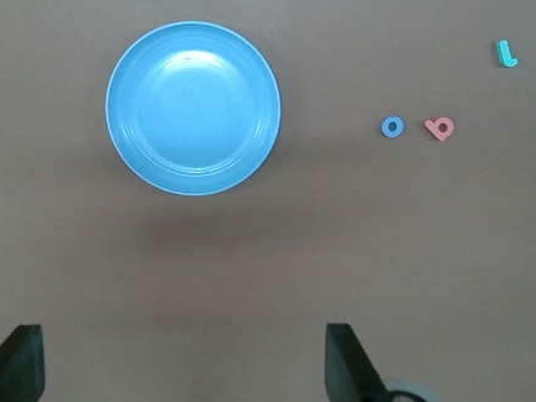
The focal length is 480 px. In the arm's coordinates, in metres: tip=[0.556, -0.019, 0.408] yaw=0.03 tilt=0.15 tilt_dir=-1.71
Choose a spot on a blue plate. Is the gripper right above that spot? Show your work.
Blue plate: at (192, 100)
Spot straight below the gripper: (215, 124)
Gap right in the image ≈ -0.027 m
Gap up in the image ≈ 0.029 m
Image right, in the arm's axes = (cos(yaw), sin(yaw)) = (cos(0.03), sin(0.03)) = (1.000, 0.030)
Image up, in the arm's axes = (-sin(yaw), cos(yaw)) = (-0.030, 1.000)
Move = gap right * image right + gap up * image up = -0.027 * (1.000, 0.030) + 0.029 * (-0.030, 1.000) = (-0.028, 0.028) m
Goal = tip + move = (0.556, -0.019) + (-0.028, 0.028) = (0.528, 0.009) m
Distance to move = sqrt((-0.028)^2 + 0.028^2) = 0.040 m
Lined up (within 0.02 m)? 0.040 >= 0.02, so no
